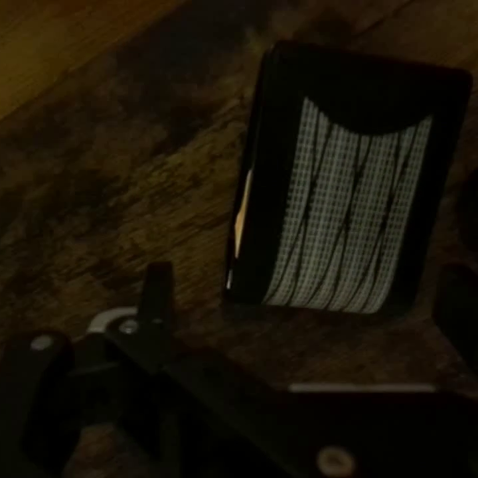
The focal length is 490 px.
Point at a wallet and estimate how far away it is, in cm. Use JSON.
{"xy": [350, 206], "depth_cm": 20.5}
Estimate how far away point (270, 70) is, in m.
0.184
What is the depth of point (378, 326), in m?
0.258
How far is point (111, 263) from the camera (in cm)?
23.7
